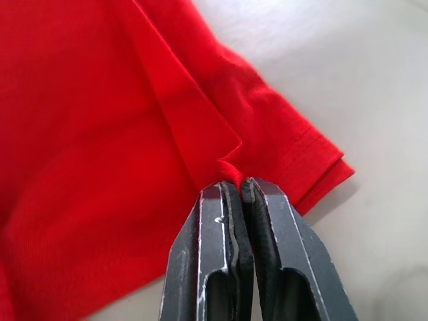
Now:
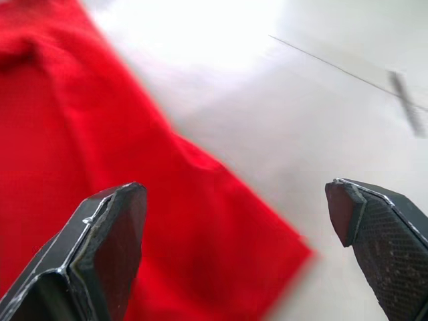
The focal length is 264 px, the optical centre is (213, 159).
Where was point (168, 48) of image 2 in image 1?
out of view
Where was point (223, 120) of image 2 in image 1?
[257, 31]
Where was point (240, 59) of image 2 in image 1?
out of view
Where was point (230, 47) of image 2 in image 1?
out of view
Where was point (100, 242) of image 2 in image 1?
on the gripper
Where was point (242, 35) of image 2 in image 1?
out of view
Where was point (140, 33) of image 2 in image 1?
out of view
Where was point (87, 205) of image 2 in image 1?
on the gripper
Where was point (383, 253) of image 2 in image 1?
on the gripper
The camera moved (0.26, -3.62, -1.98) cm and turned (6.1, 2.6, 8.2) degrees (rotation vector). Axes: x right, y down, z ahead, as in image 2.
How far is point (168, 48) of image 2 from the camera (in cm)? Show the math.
Same point in image 1: out of view, so can't triangulate
Estimated depth ≈ 24.5 cm
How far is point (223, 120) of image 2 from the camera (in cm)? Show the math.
Same point in image 1: (257, 31)
Lens distortion: small
Without the rotation = (257, 31) rotated by (-6.1, -2.6, -8.2) degrees = (227, 61)
Parallax in y = 61 - 120 = -59 px
Pixels from centre = 61 - 159 = -98 px
Depth = (focal length * move down - pixels from centre * move ahead) / parallax = (264 * (-3.62) - (-98) * (-1.98)) / (-59) = (-955.68 - 194.04) / (-59) = -1149.72 / (-59) = 19.5 cm
